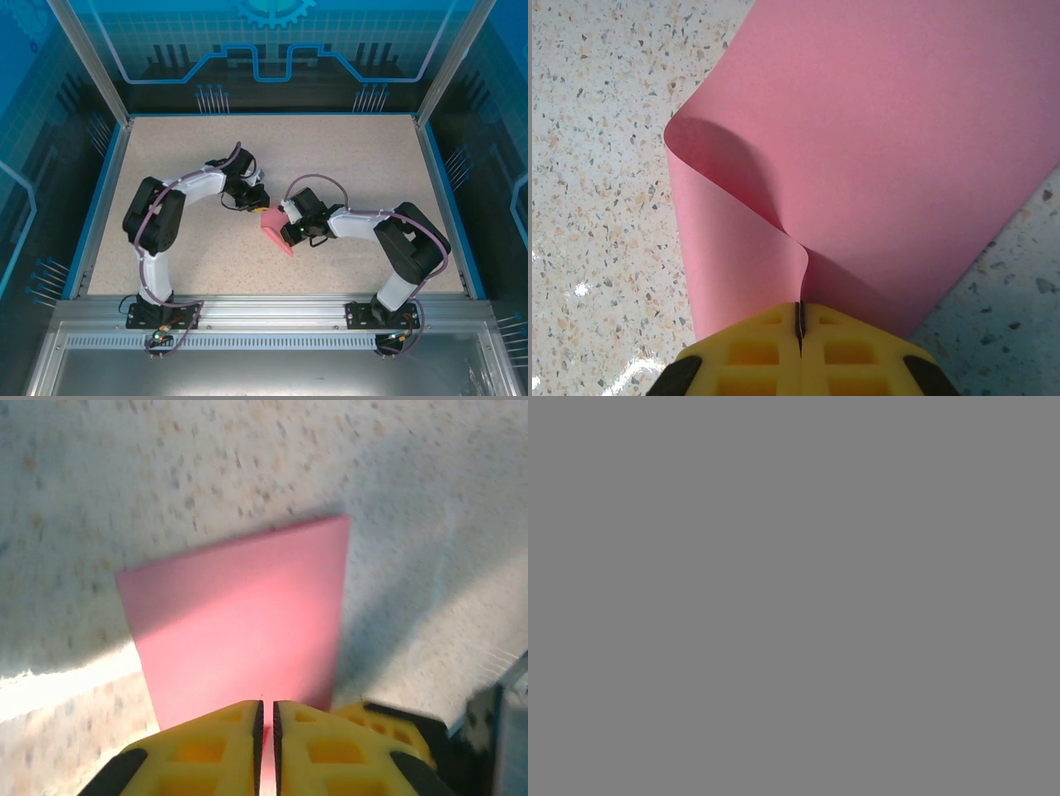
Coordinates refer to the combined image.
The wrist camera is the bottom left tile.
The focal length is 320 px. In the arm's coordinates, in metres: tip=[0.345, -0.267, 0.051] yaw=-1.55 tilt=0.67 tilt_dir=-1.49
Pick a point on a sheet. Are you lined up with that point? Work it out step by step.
Sheet: at (247, 617)
Where the gripper would land if lowered straight down: (204, 653)
Gap right in the image ≈ 0.020 m
Gap up in the image ≈ 0.009 m
Image right, in the arm's axes = (cos(yaw), sin(yaw)) = (cos(-1.55), sin(-1.55)) = (0.021, -1.000)
Image up, in the arm's axes = (-sin(yaw), cos(yaw)) = (1.000, 0.021)
Move = gap right · image right + gap up · image up = 0.020 · (0.021, -1.000) + 0.009 · (1.000, 0.021) = (0.009, -0.020) m
New position = tip + move = (0.345, -0.267) + (0.009, -0.020) = (0.354, -0.287) m
Distance to move = √(0.009² + (-0.020)²) = 0.022 m
Lined up (within 0.02 m)? 0.022 ≥ 0.02, so no
